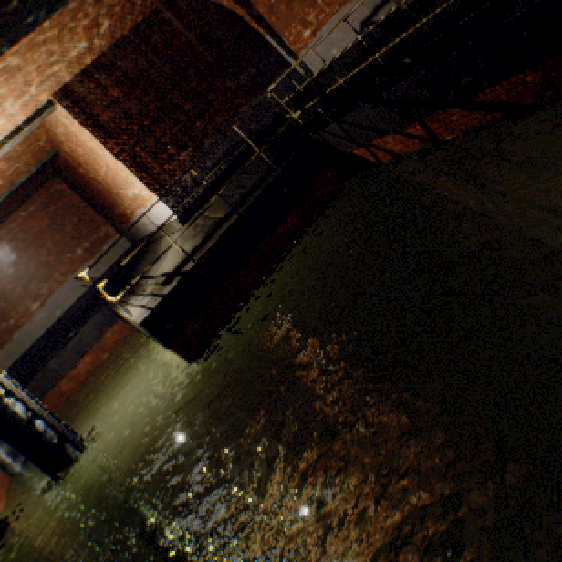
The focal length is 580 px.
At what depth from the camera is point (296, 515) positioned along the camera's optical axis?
1193cm

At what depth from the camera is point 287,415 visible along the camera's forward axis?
1177 cm

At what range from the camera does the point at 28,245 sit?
2146 cm

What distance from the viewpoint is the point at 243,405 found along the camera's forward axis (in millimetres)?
11478

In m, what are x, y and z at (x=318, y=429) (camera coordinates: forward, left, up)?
(11.99, -0.75, -2.79)

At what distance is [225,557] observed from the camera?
44.9 feet

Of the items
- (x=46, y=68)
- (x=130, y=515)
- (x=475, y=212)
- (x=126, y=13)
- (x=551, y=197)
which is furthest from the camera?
(x=130, y=515)

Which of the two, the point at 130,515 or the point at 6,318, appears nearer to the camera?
the point at 130,515

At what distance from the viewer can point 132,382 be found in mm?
20577

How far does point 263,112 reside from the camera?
13.9 meters

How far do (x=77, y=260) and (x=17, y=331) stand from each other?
3.11m

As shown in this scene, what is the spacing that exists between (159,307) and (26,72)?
5155 mm

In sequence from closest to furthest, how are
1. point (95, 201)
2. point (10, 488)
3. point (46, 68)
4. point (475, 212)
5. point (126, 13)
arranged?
point (475, 212) → point (46, 68) → point (126, 13) → point (10, 488) → point (95, 201)

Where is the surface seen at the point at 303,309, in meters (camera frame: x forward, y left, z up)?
(11.88, -0.47, -0.47)

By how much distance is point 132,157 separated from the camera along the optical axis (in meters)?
12.9

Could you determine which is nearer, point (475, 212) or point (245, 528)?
point (475, 212)

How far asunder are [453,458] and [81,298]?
1576cm

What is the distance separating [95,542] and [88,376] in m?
5.03

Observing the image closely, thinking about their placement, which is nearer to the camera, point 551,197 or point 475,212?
point 551,197

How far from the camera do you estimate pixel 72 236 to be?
21943mm

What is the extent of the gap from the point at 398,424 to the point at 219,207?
5789mm

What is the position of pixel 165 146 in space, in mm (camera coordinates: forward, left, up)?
(13135, 2645, 3136)

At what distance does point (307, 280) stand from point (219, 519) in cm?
671
